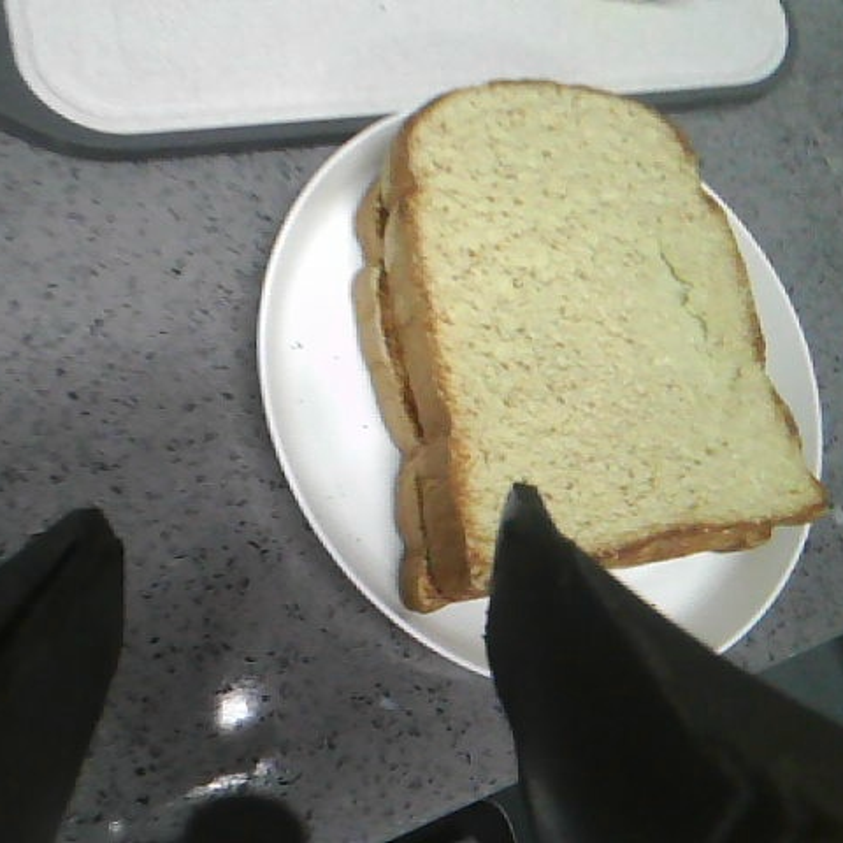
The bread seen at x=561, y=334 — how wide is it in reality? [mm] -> 117 mm
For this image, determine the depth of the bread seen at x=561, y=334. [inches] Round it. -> 9 in
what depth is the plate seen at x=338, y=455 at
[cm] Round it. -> 24 cm
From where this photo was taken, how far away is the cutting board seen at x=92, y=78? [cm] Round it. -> 25 cm
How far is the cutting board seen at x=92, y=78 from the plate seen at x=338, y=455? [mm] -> 132 mm
